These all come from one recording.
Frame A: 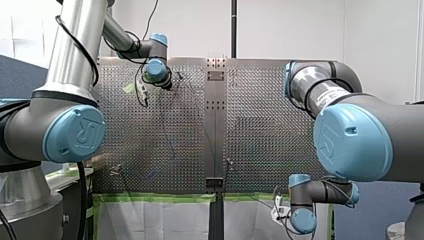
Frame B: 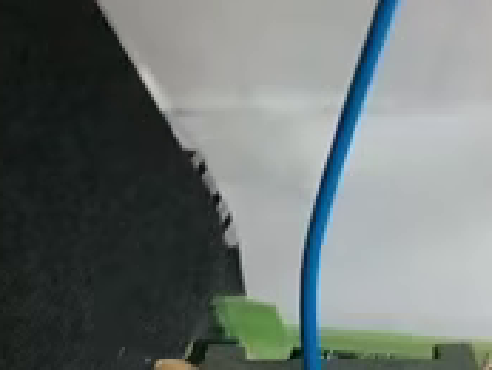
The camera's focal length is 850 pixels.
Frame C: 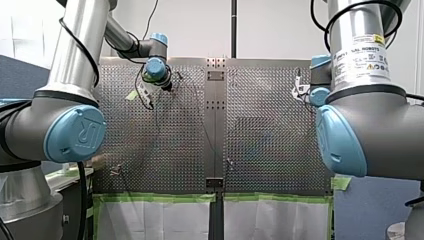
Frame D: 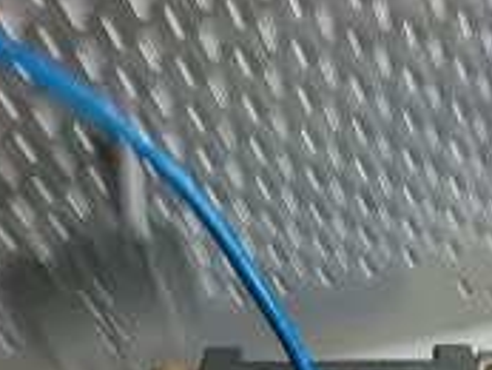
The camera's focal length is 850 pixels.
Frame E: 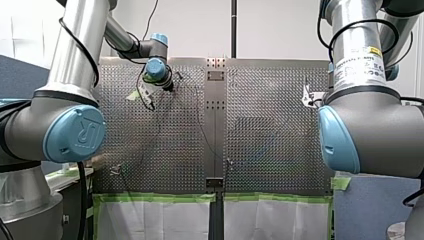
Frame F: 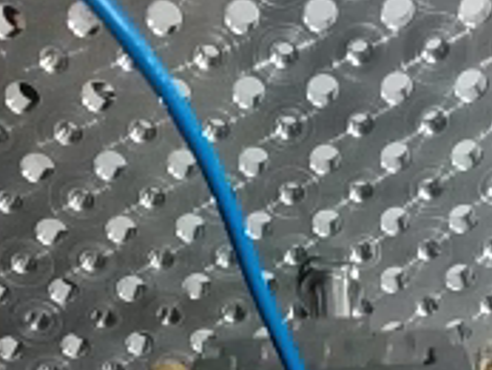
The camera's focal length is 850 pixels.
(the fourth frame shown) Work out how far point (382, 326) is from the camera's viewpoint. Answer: 413 millimeters
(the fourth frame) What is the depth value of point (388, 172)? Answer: 352 millimeters
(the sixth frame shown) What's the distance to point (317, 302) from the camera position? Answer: 245 millimeters
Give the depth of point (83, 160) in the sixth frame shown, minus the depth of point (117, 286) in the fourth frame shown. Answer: -123 millimeters
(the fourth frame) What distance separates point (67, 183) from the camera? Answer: 329 millimeters
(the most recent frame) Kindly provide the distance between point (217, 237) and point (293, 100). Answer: 47 millimeters
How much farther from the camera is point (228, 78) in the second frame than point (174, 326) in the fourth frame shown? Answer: 161 millimeters
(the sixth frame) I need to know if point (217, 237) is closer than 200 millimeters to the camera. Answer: no
